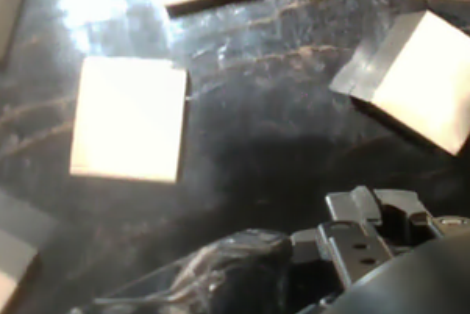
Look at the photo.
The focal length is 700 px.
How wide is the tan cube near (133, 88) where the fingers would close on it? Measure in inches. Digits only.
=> 1.8
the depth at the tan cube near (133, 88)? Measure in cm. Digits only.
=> 31.5
